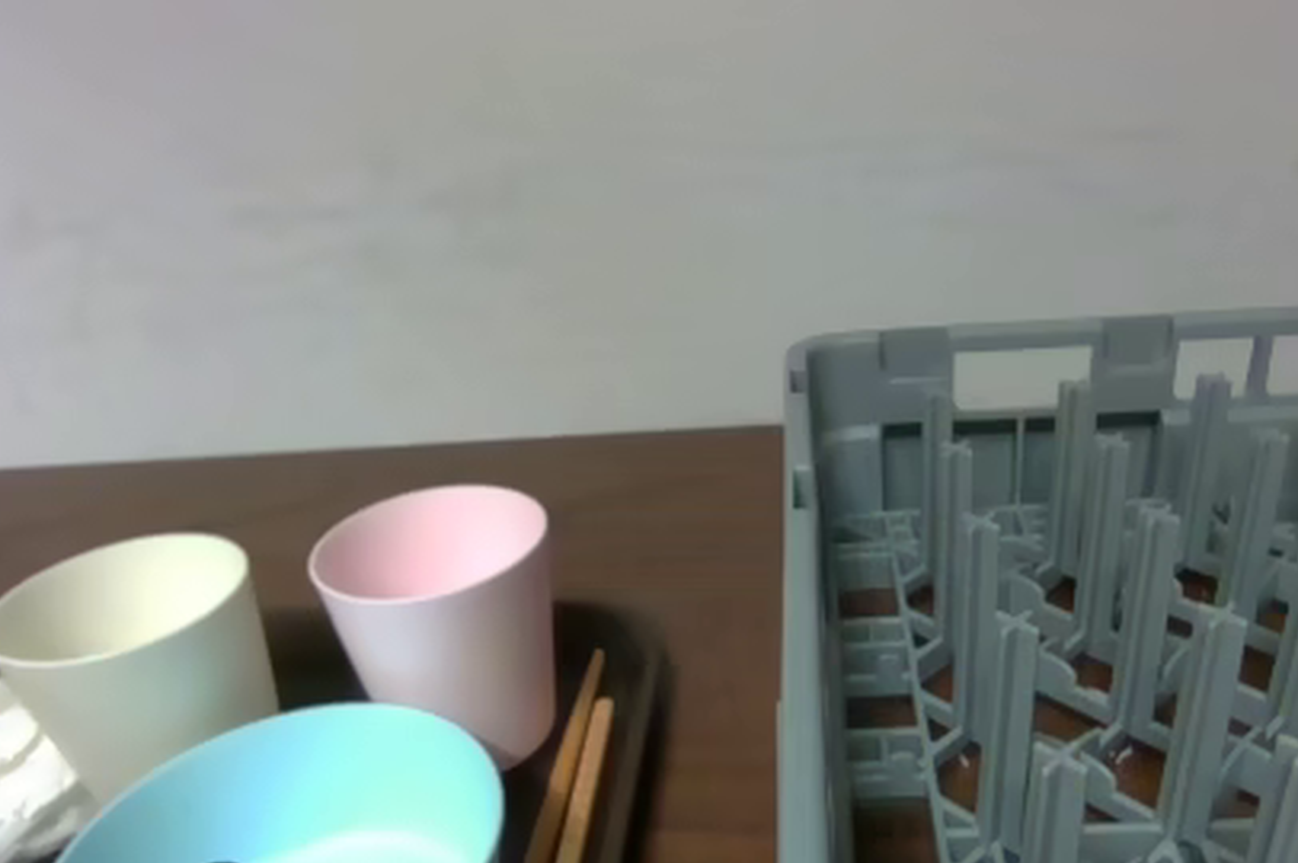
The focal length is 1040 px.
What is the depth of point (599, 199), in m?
0.56
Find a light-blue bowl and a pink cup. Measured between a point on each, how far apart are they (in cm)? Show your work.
Light-blue bowl: at (343, 797), depth ≈ 33.5 cm
Pink cup: at (430, 564), depth ≈ 37.6 cm
Gap in the image plane ≈ 7.7 cm
Depth gap = 37.6 - 33.5 = 4.1 cm
Total distance = √(gap in the image plane² + depth gap²) = √(7.7² + 4.1²) = 8.7 cm
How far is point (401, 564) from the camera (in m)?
0.37
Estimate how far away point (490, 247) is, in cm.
58.0
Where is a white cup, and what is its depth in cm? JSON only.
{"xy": [145, 701], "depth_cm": 30.8}
